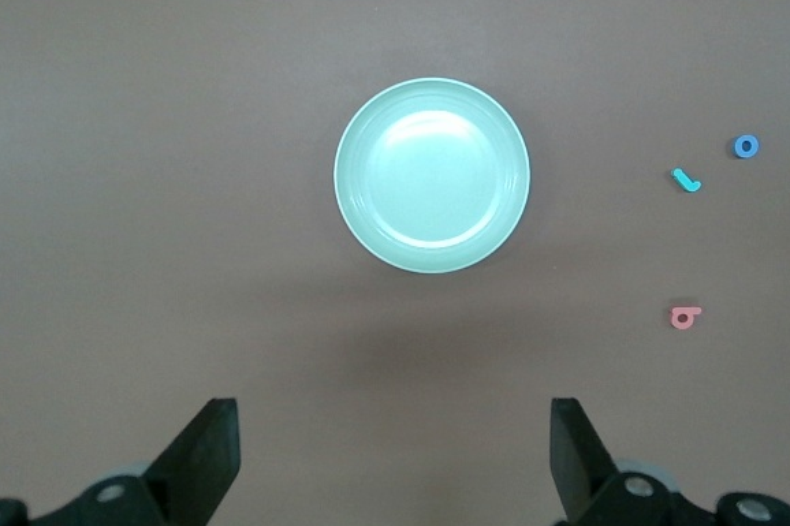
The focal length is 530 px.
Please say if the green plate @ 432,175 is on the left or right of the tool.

Right

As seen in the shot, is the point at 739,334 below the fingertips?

No

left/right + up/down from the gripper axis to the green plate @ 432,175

Right 1.3 centimeters / up 6.3 centimeters

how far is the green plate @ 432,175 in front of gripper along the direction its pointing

About 39.7 centimeters

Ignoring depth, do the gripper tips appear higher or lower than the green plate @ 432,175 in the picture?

Lower

